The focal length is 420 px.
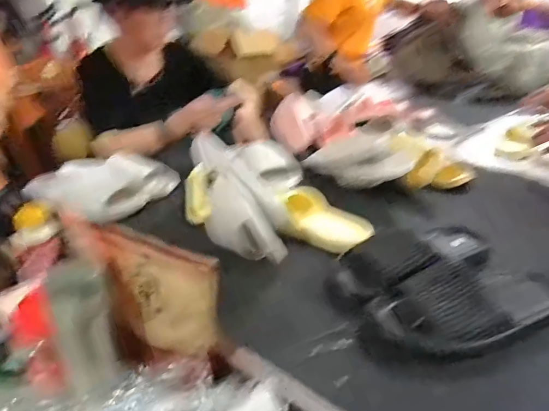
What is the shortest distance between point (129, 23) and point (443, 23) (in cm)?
134.8

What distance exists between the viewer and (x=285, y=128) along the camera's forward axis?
1261mm

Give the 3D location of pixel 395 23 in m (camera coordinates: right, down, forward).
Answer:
(0.623, -0.934, 2.132)

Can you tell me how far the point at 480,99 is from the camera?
6.039 ft

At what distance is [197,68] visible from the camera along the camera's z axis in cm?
136.9

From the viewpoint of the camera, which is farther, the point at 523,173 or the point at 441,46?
the point at 441,46

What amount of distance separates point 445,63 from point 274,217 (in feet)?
5.205

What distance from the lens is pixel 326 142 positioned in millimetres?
1147

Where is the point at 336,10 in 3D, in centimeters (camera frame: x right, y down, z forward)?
(26.8, -84.5, 179.9)

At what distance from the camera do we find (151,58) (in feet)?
3.822

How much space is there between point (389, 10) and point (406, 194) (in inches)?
62.00

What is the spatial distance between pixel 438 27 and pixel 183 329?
72.72 inches

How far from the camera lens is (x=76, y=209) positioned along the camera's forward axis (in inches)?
29.62

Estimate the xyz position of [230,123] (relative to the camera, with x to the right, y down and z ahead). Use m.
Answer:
(-0.117, -0.215, 1.090)

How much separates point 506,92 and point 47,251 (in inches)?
69.45

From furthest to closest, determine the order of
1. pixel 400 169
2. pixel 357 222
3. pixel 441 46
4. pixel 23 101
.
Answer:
pixel 441 46 > pixel 23 101 > pixel 400 169 > pixel 357 222

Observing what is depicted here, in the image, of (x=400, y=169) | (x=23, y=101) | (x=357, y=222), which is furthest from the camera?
(x=23, y=101)

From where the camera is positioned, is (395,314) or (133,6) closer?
(395,314)

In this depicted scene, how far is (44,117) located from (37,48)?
1247 mm

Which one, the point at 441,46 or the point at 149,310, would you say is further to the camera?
the point at 441,46

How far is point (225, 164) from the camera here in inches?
26.33

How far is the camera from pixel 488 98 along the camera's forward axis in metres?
1.798

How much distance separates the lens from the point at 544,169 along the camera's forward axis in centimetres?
103.0
